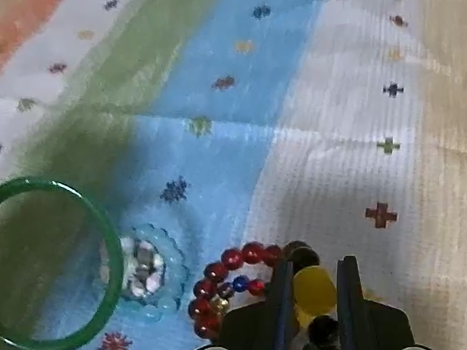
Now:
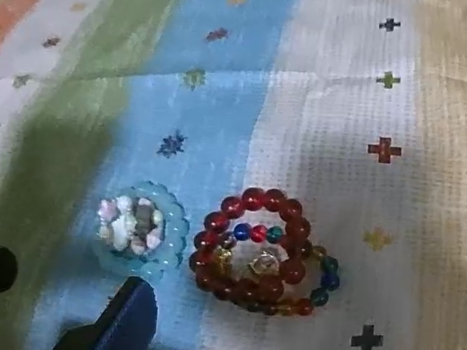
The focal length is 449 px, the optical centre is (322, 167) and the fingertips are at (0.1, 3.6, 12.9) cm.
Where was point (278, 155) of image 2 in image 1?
[279, 212]
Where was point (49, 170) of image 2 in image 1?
[50, 201]
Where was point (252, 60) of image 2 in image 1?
[257, 113]
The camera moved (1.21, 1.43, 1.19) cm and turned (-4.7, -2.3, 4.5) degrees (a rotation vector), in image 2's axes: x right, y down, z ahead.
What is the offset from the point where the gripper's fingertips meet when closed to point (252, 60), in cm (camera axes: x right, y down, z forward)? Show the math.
In image 1: (257, 113)
Lens distortion: too large to triangulate
Estimated depth ≈ 32.6 cm
Right of the camera ≈ -5.3 cm
Down from the camera ≈ -8.0 cm
Offset = (right, down, depth) − fingertips = (-5.3, -8.0, 32.6) − (0.1, 3.6, 12.9) = (-5.4, -11.6, 19.7) cm
Between the fingers? no
